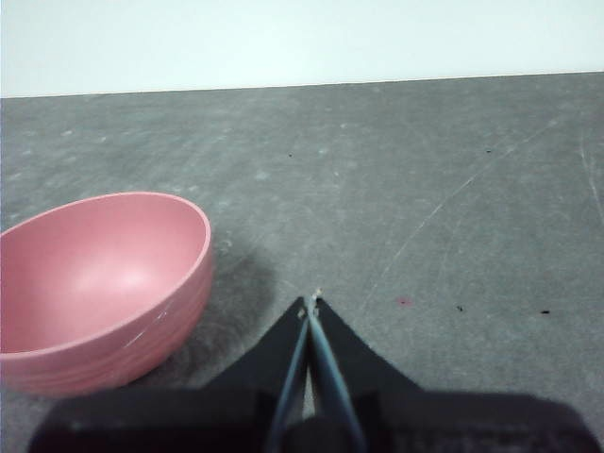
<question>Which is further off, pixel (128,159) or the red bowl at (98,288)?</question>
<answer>pixel (128,159)</answer>
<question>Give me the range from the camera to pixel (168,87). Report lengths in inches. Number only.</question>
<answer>31.2</answer>
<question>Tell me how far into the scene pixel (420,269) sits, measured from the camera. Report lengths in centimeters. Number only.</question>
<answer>32.1</answer>
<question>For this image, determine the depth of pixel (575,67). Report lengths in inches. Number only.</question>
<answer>26.5</answer>
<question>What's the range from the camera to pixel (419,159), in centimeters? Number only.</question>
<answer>47.1</answer>
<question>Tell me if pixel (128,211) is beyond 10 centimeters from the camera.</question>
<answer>Yes.</answer>
